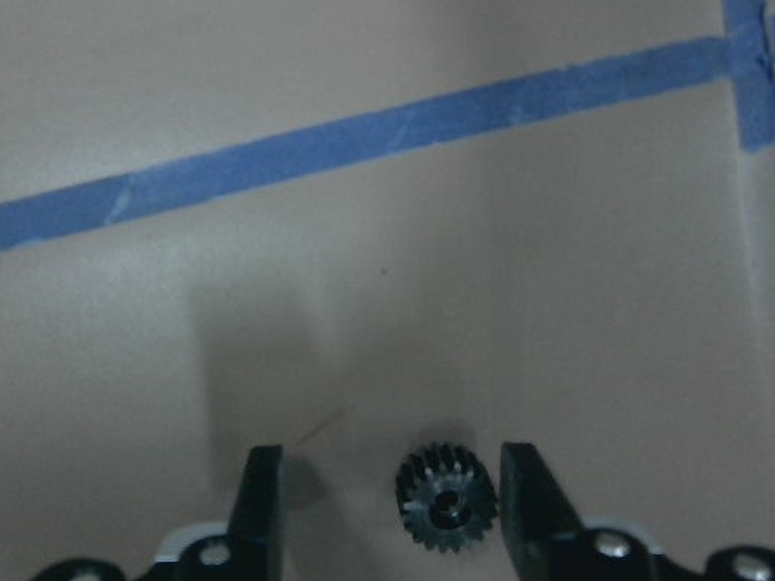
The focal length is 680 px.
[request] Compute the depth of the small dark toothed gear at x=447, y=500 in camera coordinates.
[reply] approximately 15.3 centimeters
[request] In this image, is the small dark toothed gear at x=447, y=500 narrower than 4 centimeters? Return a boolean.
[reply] true
